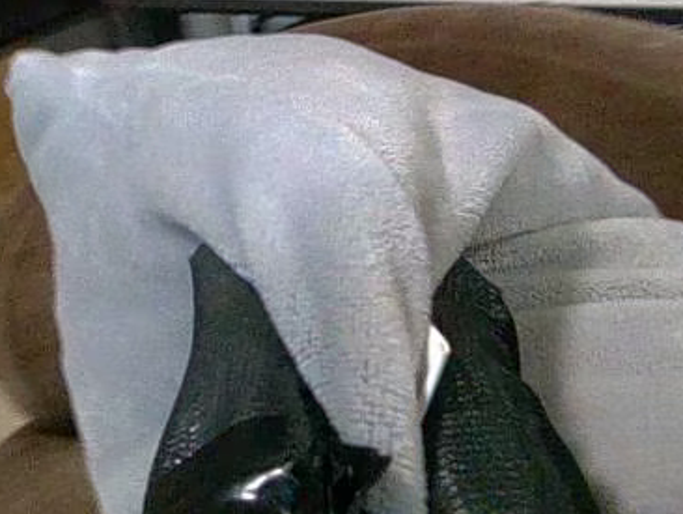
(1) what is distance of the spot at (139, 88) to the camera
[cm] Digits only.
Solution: 11.1
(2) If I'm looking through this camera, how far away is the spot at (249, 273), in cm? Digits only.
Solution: 6.8
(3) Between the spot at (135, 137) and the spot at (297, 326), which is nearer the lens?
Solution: spot at (297, 326)
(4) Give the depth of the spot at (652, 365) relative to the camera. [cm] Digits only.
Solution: 9.7
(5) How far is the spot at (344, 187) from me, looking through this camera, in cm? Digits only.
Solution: 6.4
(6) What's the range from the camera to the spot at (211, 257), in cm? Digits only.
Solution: 7.8
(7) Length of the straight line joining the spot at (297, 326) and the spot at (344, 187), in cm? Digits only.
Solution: 1.2
